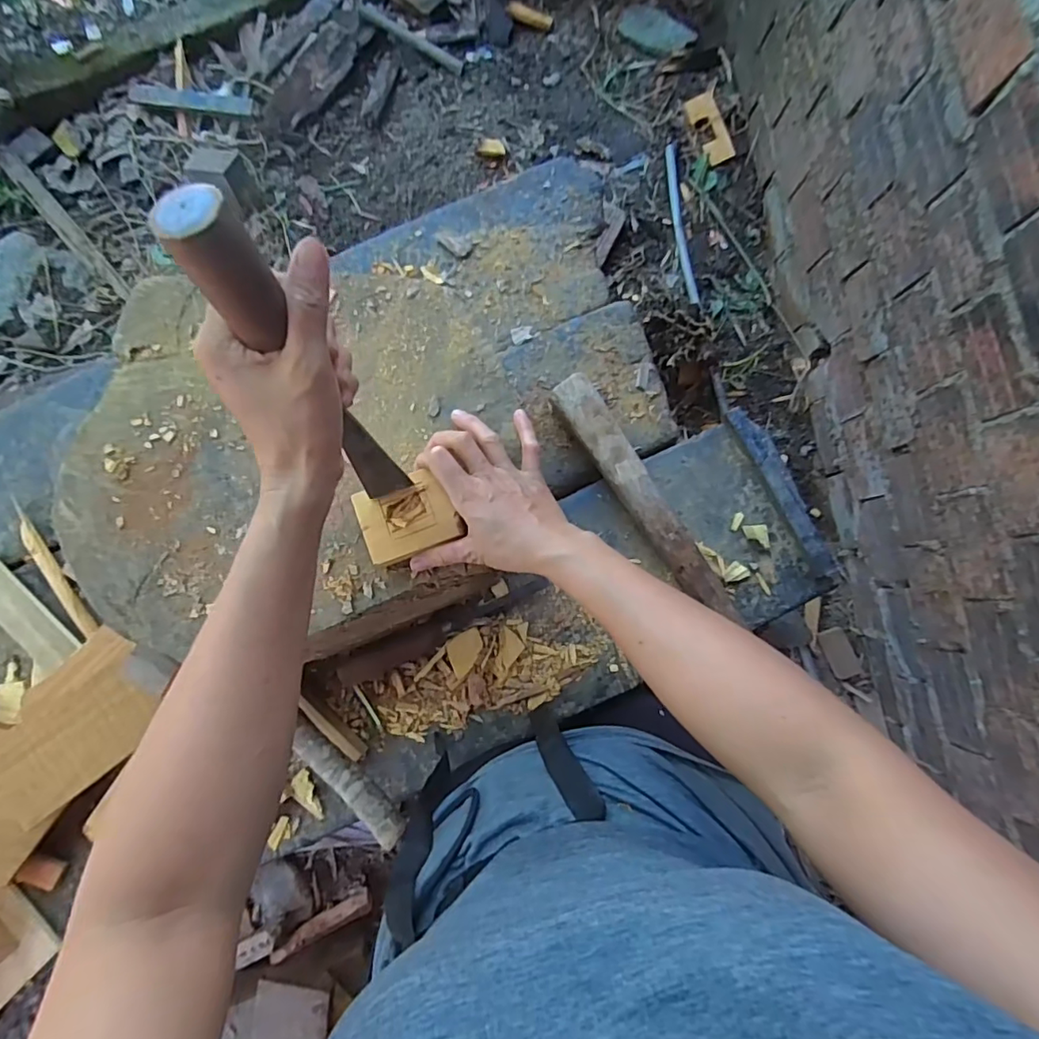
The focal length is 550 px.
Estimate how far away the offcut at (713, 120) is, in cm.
137.7
